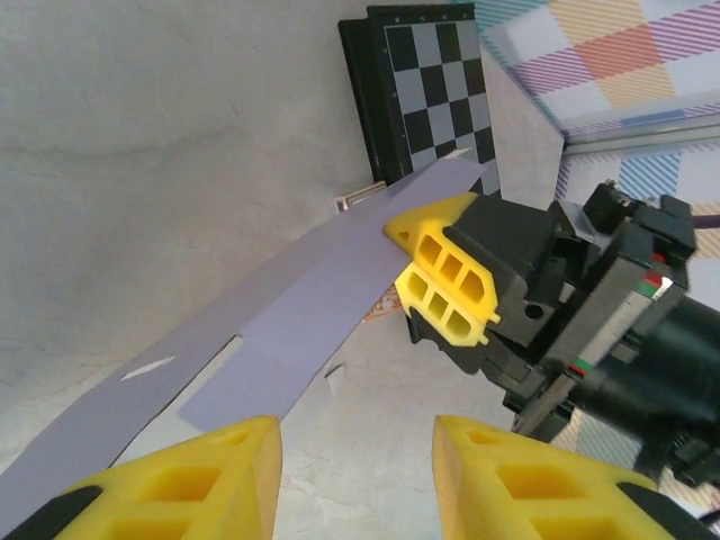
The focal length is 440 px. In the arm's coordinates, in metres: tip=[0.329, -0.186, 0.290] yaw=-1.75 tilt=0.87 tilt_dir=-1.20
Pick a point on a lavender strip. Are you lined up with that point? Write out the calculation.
Lavender strip: pixel (282, 326)
Spot straight below the gripper: (242, 391)
Error right in the image: about 0.021 m
Error up in the image: about 0.014 m
Image right, in the arm's axes = (cos(yaw), sin(yaw)) = (cos(-1.75), sin(-1.75)) = (-0.178, -0.984)
Image up, in the arm's axes = (-sin(yaw), cos(yaw)) = (0.984, -0.178)
Move = error right * image right + error up * image up = 0.021 * (-0.178, -0.984) + 0.014 * (0.984, -0.178) = (0.010, -0.023) m
New position = tip + move = (0.329, -0.186) + (0.010, -0.023) = (0.339, -0.209) m
Length of the move = sqrt(0.010^2 + (-0.023)^2) = 0.025 m
Lined up (within 0.02 m)? 0.025 >= 0.02, so no
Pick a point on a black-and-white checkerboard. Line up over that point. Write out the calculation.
Black-and-white checkerboard: pixel (432, 90)
Spot straight below the gripper: (242, 391)
Error right in the image: about 0.326 m
Error up in the image: about 0.206 m
Image right, in the arm's axes = (cos(yaw), sin(yaw)) = (cos(-1.75), sin(-1.75)) = (-0.178, -0.984)
Image up, in the arm's axes = (-sin(yaw), cos(yaw)) = (0.984, -0.178)
Move = error right * image right + error up * image up = 0.326 * (-0.178, -0.984) + 0.206 * (0.984, -0.178) = (0.145, -0.357) m
New position = tip + move = (0.329, -0.186) + (0.145, -0.357) = (0.474, -0.543) m
Length of the move = sqrt(0.145^2 + (-0.357)^2) = 0.385 m
Already lined up (within 0.02 m)? 0.385 >= 0.02, so no
